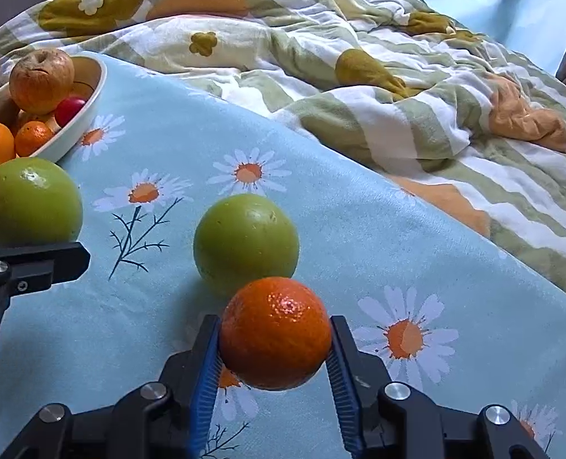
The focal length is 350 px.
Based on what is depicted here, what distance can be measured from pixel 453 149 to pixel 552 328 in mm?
398

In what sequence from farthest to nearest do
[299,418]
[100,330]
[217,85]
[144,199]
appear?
[217,85] > [144,199] > [100,330] > [299,418]

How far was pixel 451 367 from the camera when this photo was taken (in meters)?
0.162

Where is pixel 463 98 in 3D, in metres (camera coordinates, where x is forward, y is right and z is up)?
(0.526, 0.325, 0.237)

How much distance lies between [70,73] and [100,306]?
0.789 ft

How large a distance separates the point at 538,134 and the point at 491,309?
1.940 ft

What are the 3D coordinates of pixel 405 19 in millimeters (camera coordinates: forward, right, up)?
(792, 349, 593)

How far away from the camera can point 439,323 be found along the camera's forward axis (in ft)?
0.579

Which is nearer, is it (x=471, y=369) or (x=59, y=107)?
(x=471, y=369)

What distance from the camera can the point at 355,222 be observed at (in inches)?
8.43

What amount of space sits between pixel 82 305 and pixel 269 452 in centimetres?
13.6

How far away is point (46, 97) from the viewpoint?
0.252m

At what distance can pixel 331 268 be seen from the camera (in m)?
0.196

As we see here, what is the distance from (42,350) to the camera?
0.160 m

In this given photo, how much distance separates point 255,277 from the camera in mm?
155

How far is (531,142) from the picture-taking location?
55.3cm

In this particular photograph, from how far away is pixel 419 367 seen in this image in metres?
0.163

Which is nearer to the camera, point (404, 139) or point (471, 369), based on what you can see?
point (471, 369)

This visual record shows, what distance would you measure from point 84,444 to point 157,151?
0.227m

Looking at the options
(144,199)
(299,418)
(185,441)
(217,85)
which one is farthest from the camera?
(217,85)

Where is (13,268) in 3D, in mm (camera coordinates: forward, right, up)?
(101, -103, -14)

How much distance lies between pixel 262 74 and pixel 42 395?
615 millimetres

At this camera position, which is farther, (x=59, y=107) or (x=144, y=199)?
(x=59, y=107)
